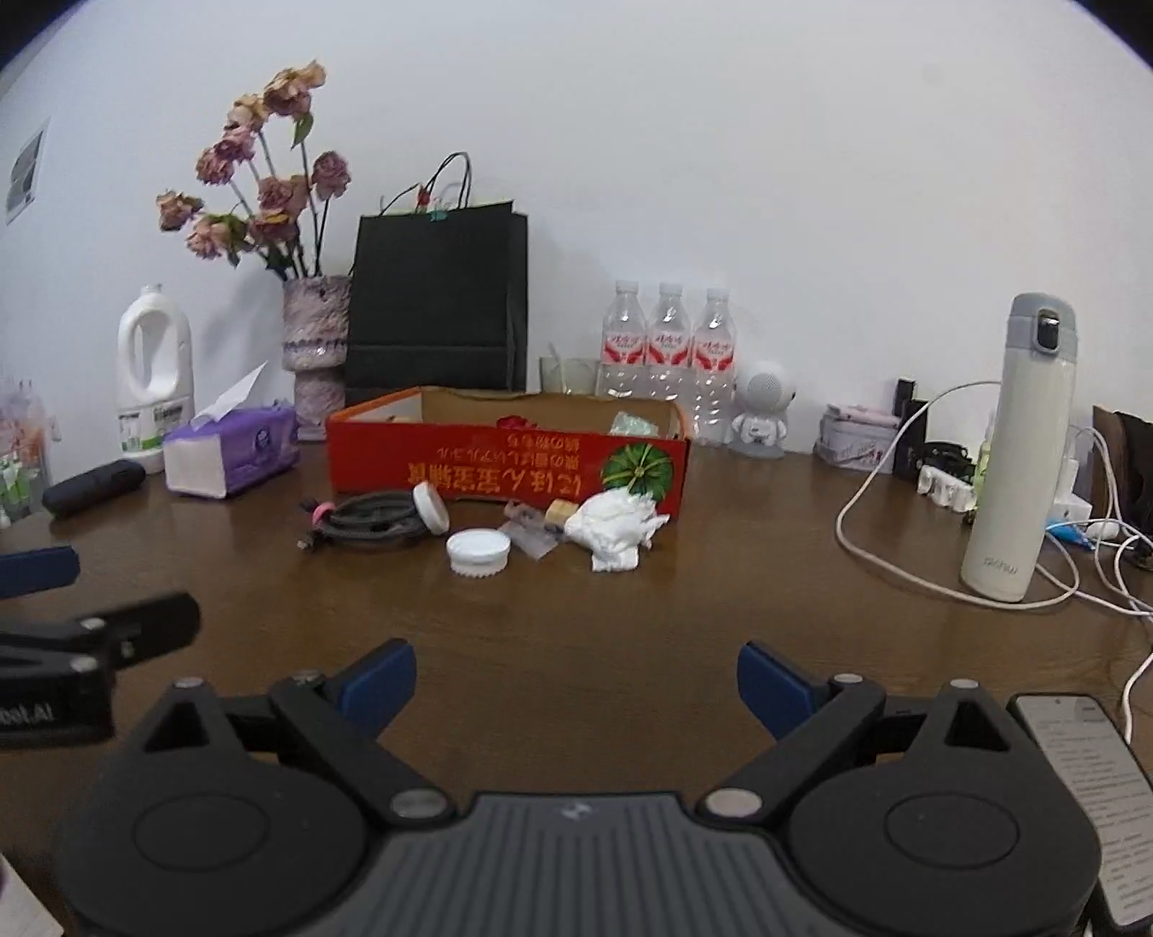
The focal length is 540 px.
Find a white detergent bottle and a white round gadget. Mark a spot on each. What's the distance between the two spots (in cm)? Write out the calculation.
White detergent bottle: at (153, 346), depth ≈ 50.2 cm
White round gadget: at (478, 551), depth ≈ 33.1 cm
Gap in the image plane ≈ 54.0 cm
Depth gap = 50.2 - 33.1 = 17.1 cm
Straight-line distance = √(gap in the image plane² + depth gap²) = √(54.0² + 17.1²) = 56.6 cm
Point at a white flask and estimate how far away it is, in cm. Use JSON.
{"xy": [1002, 545], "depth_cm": 30.2}
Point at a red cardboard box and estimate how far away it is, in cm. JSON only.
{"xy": [442, 437], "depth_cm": 43.7}
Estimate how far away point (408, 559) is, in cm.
35.2
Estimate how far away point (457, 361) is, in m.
0.69
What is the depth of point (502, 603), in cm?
30.3
